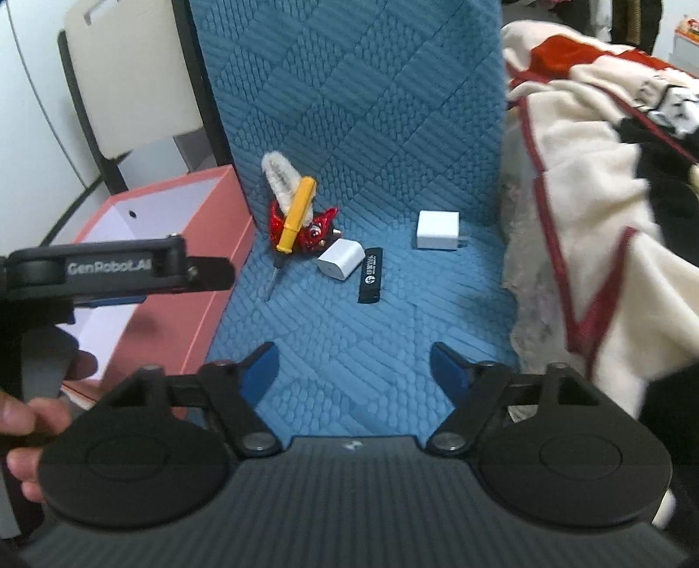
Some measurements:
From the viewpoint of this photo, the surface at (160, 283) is 13cm away.
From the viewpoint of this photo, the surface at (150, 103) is 38cm away.
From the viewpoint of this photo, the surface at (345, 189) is 43cm away.
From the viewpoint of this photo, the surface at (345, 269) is 38cm away.
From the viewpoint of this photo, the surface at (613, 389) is 13cm away.
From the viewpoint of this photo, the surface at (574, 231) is 20cm away.
